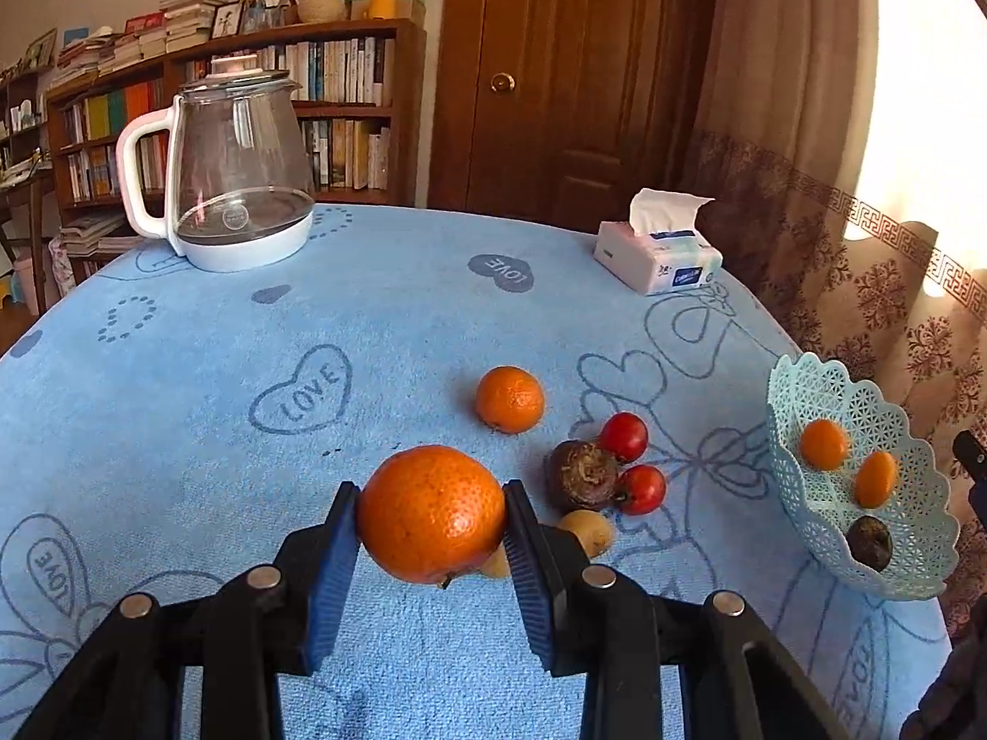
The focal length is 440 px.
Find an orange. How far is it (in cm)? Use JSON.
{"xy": [429, 516], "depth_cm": 9.8}
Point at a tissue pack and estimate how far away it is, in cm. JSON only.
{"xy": [657, 250], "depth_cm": 38.8}
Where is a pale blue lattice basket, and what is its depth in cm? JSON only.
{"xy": [805, 389], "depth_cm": 25.7}
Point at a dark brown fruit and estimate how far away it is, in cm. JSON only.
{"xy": [581, 471], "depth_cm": 21.1}
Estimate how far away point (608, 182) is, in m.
1.226
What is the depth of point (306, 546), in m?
0.090
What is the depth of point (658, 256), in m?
0.382
